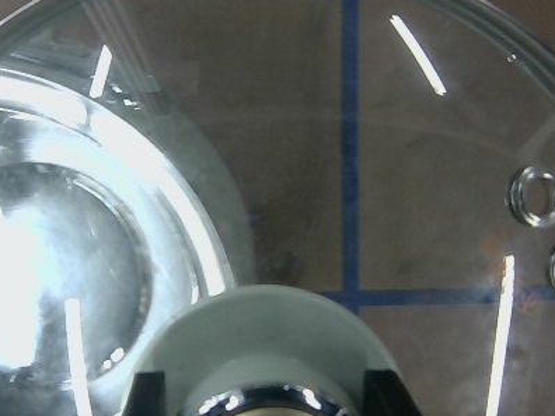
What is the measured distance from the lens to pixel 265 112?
32.6 cm

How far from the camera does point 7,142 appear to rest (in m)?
0.23

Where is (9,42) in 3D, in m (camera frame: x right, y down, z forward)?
(-0.084, -0.052, 0.195)

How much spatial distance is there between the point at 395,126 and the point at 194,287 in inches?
5.93

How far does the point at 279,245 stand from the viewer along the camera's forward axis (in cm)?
36.1

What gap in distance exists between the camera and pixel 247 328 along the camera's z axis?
0.15 meters

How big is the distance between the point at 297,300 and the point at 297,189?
20.6 centimetres

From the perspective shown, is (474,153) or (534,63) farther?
(474,153)

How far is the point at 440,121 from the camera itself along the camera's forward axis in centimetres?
35.1

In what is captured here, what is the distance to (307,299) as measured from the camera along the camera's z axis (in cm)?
16.3

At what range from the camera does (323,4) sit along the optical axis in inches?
12.72

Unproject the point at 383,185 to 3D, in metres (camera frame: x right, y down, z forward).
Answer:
(0.061, -0.013, 0.384)

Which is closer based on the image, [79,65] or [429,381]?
[79,65]

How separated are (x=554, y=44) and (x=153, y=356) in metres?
0.33

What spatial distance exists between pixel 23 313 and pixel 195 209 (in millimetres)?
84

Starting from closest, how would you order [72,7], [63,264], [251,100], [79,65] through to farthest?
1. [72,7]
2. [79,65]
3. [63,264]
4. [251,100]

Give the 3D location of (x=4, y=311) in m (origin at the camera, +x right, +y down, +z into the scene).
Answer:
(-0.112, 0.043, 0.262)

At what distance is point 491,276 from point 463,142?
0.278 feet

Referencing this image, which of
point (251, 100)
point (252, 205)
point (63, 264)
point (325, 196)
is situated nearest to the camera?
point (63, 264)

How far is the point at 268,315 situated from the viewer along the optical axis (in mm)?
158

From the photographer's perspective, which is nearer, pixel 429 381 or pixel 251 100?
pixel 251 100

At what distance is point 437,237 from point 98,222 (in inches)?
8.11

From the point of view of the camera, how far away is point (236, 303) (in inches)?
6.25
